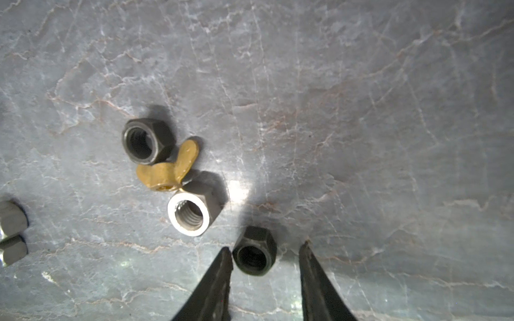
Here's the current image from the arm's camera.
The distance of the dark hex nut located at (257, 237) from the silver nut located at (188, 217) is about 4.0 centimeters.
